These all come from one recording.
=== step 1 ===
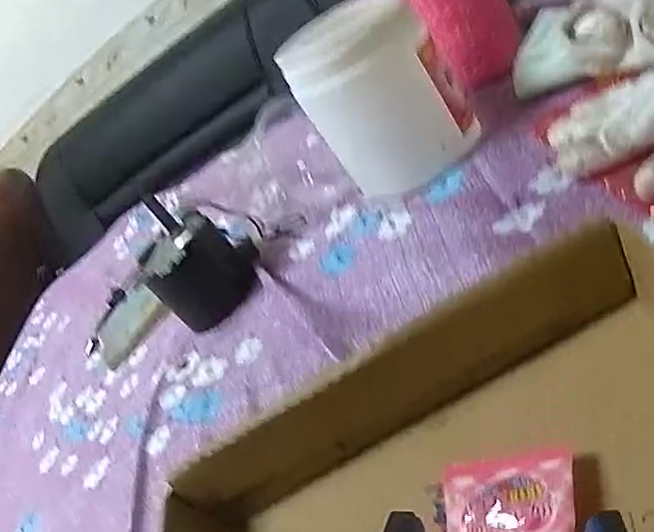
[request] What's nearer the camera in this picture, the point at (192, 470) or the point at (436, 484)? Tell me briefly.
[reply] Looks like the point at (436, 484).
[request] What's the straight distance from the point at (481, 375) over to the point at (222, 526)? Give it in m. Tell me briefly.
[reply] Best guess: 0.128 meters.
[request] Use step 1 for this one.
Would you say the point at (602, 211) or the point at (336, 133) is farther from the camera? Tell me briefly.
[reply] the point at (336, 133)
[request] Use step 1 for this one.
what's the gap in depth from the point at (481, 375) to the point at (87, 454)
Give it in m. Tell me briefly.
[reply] Roughly 0.181 meters farther from the camera.
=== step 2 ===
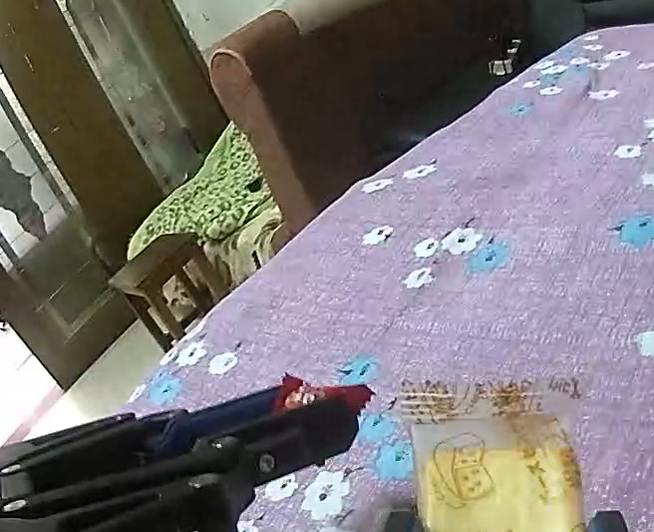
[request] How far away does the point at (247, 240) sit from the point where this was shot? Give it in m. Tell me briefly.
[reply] Maybe 1.848 meters.
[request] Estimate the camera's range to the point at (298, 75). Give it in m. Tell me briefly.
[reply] Close to 1.364 meters.
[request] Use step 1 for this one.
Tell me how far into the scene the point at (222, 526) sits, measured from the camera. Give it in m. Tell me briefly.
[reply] 0.245 meters or so.
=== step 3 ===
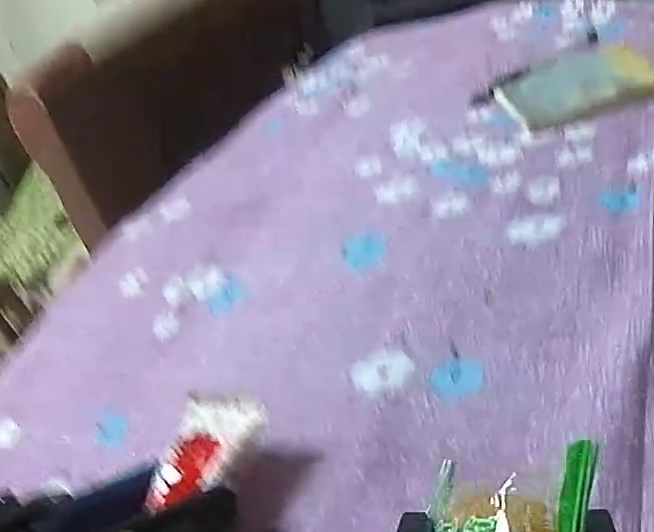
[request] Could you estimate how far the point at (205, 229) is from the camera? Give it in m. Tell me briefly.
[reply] 0.428 meters.
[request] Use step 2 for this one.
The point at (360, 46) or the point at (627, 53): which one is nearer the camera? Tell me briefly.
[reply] That would be the point at (627, 53).
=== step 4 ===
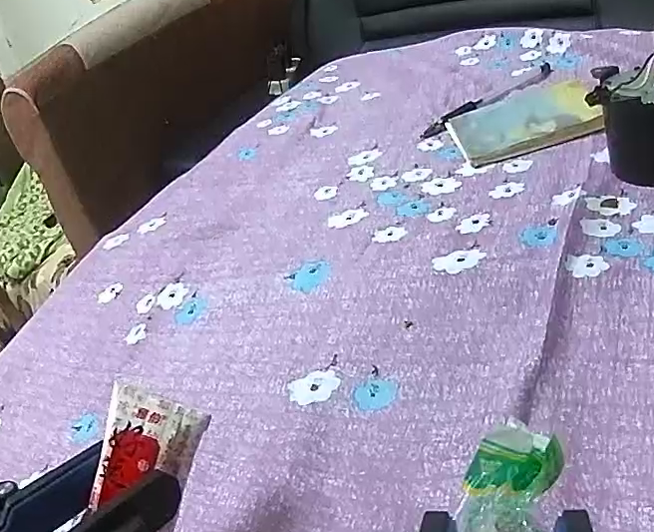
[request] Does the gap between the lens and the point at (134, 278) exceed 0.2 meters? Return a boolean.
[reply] true
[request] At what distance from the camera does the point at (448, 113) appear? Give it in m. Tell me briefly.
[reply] Close to 0.488 meters.
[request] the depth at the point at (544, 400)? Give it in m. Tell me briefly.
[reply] It's roughly 0.218 meters from the lens.
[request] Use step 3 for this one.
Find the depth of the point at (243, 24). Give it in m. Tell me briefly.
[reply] 1.582 meters or so.
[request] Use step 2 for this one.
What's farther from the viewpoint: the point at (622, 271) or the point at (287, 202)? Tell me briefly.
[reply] The point at (287, 202), I'd say.
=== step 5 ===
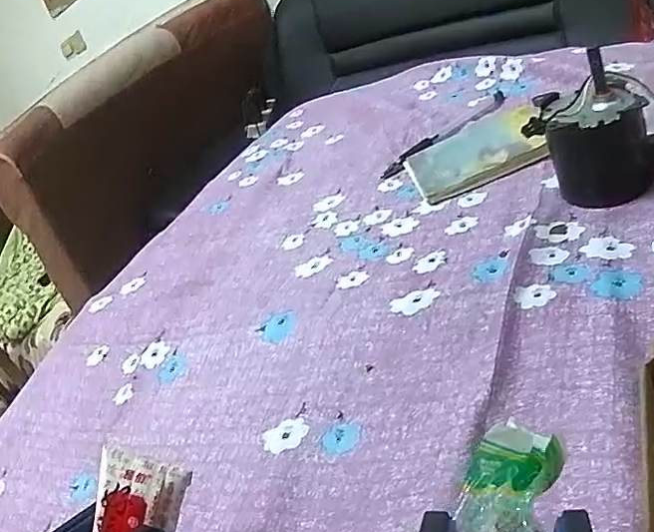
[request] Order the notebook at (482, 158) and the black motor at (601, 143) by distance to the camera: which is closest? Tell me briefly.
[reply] That would be the black motor.
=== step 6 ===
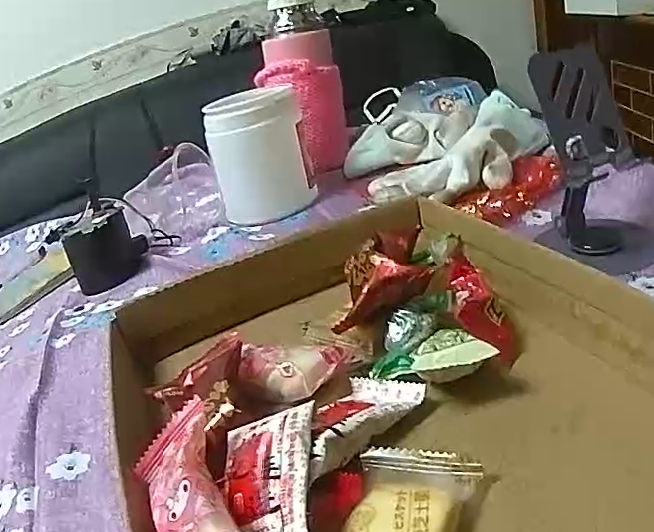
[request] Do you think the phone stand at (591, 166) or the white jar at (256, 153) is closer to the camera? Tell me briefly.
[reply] That would be the phone stand.
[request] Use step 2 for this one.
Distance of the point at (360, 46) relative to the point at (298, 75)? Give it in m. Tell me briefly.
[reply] 0.183 meters or so.
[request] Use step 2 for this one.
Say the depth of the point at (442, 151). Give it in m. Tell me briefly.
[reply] 0.489 meters.
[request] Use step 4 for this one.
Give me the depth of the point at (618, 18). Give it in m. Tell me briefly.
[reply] 1.161 meters from the camera.
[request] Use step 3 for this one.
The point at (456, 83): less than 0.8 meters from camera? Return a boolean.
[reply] true
